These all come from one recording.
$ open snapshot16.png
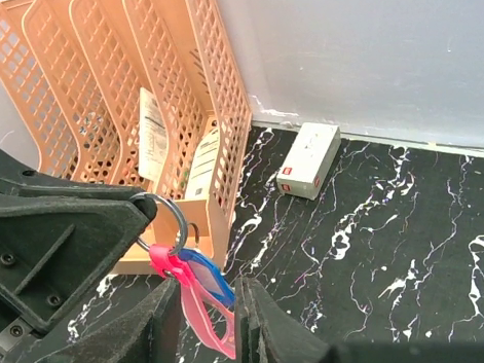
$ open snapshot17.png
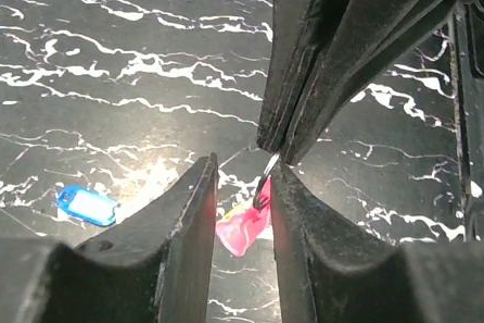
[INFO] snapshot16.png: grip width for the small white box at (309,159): 6.2 cm
